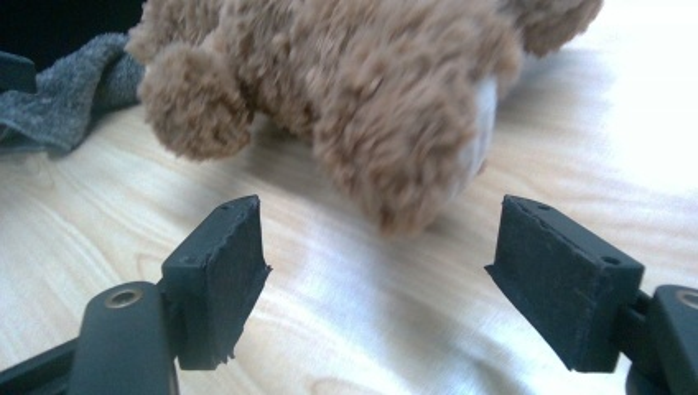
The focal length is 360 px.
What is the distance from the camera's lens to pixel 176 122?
0.17 meters

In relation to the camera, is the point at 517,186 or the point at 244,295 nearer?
the point at 244,295

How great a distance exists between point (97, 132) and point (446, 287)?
342mm

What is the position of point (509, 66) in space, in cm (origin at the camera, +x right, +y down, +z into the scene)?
(5.4, -4.4, 11.9)

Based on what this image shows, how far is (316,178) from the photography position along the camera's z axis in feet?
0.69

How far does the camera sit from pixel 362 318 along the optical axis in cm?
14.3

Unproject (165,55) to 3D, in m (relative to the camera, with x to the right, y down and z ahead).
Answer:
(-0.083, -0.064, 0.161)

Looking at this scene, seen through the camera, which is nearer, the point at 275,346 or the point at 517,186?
the point at 275,346

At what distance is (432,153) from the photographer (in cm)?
10.9

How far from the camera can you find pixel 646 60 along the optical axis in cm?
21.3

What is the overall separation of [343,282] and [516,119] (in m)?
0.14

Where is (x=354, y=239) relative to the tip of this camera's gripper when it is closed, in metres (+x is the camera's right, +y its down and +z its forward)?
(-0.006, 0.014, 0.059)

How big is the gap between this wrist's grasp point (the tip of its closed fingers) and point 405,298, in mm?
49

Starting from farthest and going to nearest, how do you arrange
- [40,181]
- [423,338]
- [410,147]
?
1. [40,181]
2. [423,338]
3. [410,147]

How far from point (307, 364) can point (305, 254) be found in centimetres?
5.2

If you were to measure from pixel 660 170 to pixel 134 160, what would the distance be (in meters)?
0.33

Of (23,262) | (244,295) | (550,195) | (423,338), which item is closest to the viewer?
(244,295)

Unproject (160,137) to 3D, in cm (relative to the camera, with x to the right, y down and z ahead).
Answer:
(-8.9, -2.8, 16.9)

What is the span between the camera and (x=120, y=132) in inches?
12.39

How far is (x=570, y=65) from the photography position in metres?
0.23

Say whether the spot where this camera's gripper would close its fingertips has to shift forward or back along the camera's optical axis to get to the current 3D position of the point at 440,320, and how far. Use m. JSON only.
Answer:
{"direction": "forward", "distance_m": 0.023}

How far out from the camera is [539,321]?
0.08 m

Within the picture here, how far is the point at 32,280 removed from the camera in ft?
0.67

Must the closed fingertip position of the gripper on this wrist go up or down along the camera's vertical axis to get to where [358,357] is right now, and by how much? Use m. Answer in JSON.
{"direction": "down", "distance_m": 0.053}

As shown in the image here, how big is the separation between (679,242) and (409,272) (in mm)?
101

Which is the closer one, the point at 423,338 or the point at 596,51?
the point at 423,338

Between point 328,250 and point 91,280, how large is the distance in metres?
0.13
